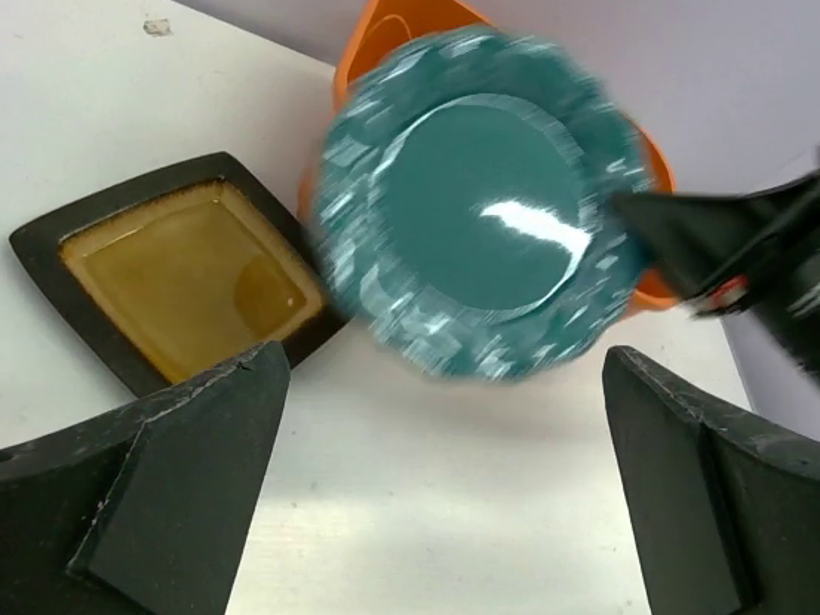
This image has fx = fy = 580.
- the black-rimmed amber plate at pixel (180, 267) forward offset from the fingertips along the approach axis: 22.7 cm
- the teal scalloped plate at pixel (476, 156) left-right offset from the fingertips: Right 1.2 cm
- remaining TCP advance to the teal scalloped plate at pixel (476, 156): 20.0 cm
- the black-rimmed amber plate at pixel (180, 267) lateral displacement from the fingertips: Left 22.4 cm
